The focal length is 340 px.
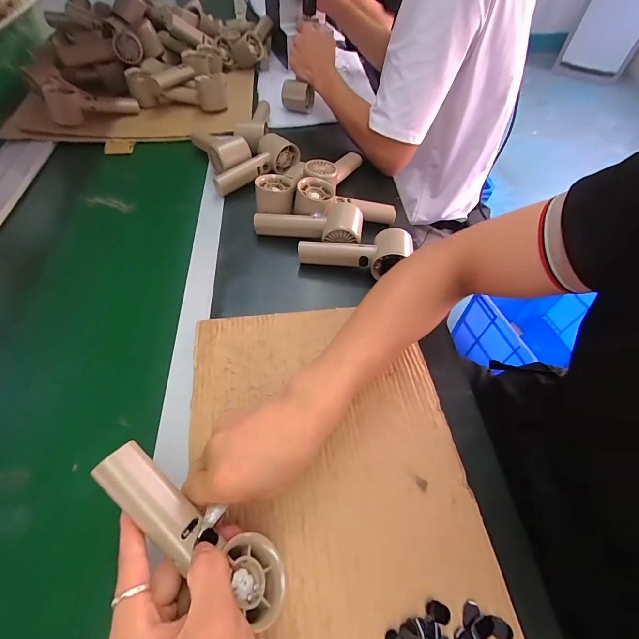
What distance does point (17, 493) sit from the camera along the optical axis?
31.9cm

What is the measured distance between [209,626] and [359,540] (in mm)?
152

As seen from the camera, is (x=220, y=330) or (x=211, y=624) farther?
(x=220, y=330)

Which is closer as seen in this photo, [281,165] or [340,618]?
[340,618]

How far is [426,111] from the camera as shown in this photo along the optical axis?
0.54 meters

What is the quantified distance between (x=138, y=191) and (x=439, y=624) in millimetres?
711

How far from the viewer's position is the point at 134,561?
22.4 centimetres

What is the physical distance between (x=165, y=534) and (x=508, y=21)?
2.955 feet

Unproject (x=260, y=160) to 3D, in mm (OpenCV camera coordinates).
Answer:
(-97, -262, 560)

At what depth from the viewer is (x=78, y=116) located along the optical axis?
24.67 inches

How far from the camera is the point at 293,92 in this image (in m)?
0.69

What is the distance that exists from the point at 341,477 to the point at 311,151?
621 mm

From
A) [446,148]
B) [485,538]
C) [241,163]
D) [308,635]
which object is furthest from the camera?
[446,148]

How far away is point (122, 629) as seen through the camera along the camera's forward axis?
19.8cm

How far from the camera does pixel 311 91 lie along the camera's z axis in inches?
26.40

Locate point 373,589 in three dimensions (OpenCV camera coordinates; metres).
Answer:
(0.045, 0.227, 0.284)

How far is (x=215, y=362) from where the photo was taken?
392mm

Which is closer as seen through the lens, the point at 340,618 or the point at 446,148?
the point at 340,618

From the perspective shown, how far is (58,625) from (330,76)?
83.7cm

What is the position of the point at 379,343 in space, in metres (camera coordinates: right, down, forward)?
(0.057, 0.023, 0.325)

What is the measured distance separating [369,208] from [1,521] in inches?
21.90

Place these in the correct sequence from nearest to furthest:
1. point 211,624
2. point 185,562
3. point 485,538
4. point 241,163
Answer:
point 211,624 → point 185,562 → point 485,538 → point 241,163

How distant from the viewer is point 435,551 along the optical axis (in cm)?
30.2
